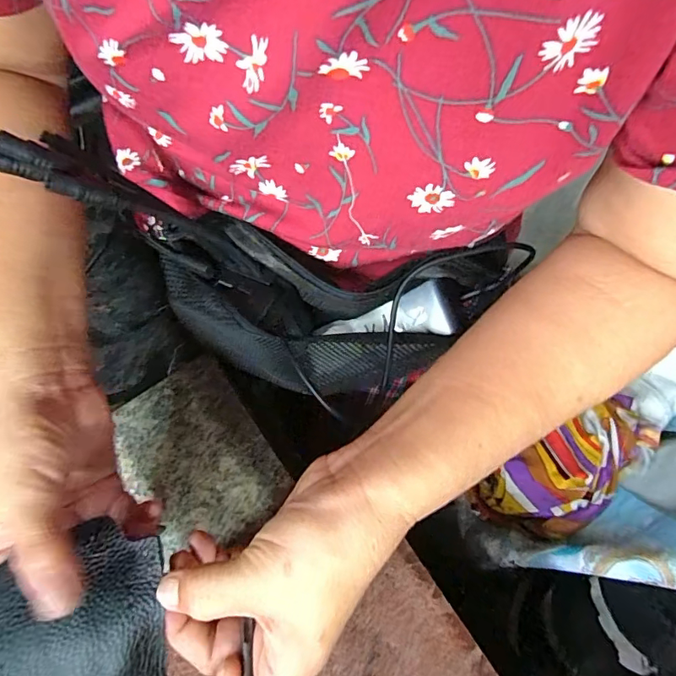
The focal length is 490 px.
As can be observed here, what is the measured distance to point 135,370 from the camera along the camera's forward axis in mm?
394

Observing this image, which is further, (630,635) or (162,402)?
(630,635)

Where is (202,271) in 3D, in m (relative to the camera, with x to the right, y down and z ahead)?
(-0.091, -0.044, 0.319)

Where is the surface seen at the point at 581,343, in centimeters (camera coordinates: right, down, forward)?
(12.0, 0.3, 24.7)

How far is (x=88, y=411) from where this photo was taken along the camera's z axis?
0.826 feet

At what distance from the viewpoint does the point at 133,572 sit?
0.715 ft

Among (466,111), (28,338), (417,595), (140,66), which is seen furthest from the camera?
(417,595)

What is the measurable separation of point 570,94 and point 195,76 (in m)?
0.151

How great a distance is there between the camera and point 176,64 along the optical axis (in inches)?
8.04

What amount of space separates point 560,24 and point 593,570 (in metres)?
0.445

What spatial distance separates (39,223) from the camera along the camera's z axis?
265mm

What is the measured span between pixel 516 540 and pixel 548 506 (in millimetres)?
47

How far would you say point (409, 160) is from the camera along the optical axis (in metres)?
0.211

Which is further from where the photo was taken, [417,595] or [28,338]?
[417,595]

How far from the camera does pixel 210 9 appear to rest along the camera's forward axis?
7.01 inches

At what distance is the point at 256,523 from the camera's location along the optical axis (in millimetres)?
336

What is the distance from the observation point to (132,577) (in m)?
0.217

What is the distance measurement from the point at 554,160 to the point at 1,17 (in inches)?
10.84

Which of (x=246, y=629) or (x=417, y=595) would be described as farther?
(x=417, y=595)

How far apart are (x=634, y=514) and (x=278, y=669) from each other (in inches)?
16.76

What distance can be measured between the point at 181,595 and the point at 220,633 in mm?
37

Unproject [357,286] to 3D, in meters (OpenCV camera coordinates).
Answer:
(0.012, -0.034, 0.323)

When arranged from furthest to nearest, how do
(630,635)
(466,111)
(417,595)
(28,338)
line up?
(630,635) → (417,595) → (28,338) → (466,111)
